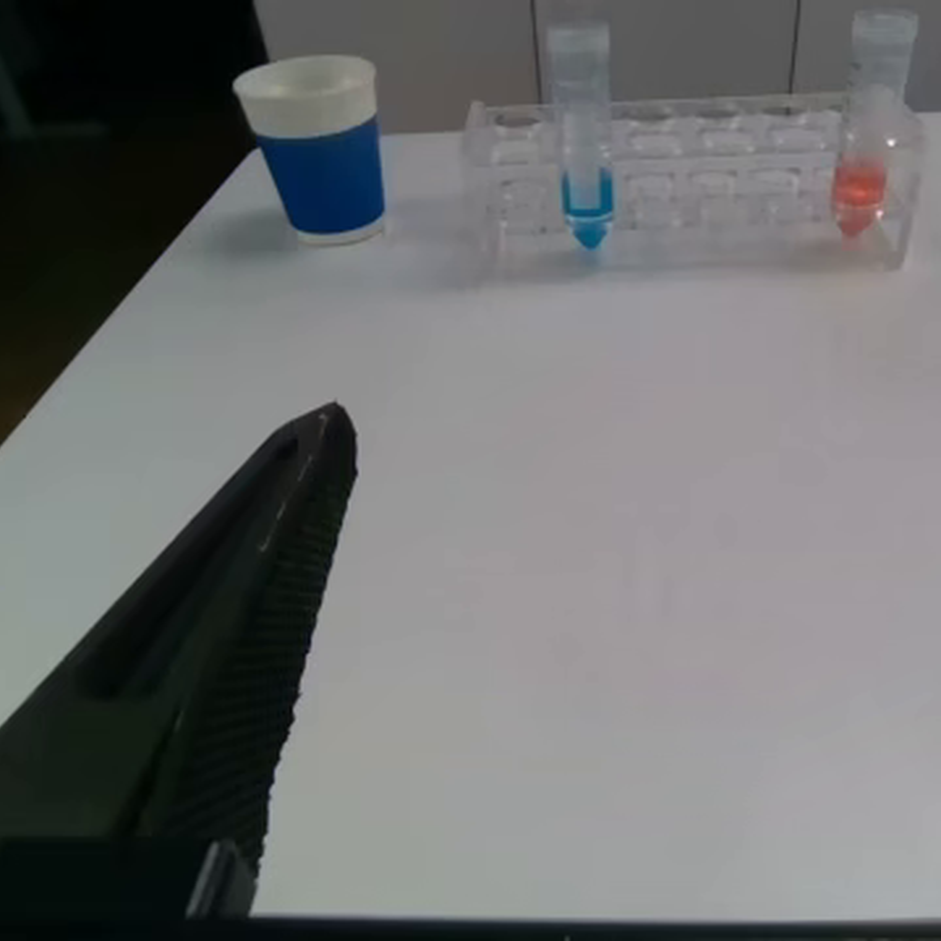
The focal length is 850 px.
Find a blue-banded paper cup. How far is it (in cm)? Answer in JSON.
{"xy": [330, 184], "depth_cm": 48.0}
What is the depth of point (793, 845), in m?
0.227
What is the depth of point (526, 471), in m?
0.346
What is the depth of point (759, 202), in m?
0.448
